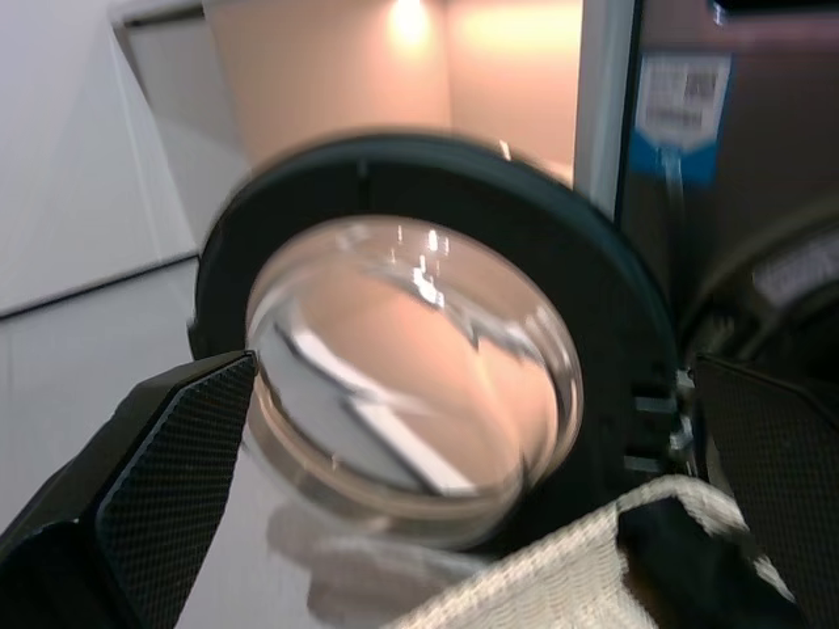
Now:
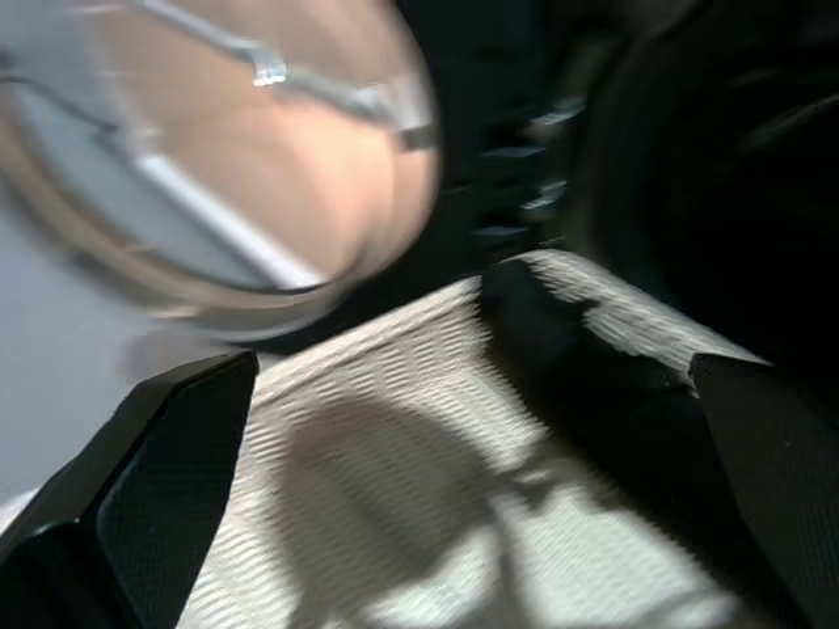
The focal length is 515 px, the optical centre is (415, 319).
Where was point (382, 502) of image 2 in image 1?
out of view
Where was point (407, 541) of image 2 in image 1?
out of view
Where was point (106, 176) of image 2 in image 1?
[321, 412]
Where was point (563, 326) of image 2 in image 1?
[711, 564]
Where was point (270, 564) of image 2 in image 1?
out of view
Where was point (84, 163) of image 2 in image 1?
[307, 402]
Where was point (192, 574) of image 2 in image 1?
on the gripper
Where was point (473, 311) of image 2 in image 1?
[621, 539]
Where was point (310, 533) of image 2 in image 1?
out of view
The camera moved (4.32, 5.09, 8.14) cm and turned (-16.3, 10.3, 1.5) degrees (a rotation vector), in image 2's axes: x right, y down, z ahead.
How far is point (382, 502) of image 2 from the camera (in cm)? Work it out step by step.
Match in image 1: out of view, so can't triangulate
Depth by eye ≈ 27.3 cm
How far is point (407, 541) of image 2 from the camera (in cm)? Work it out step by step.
Match in image 1: out of view, so can't triangulate
Depth by eye ≈ 26.2 cm
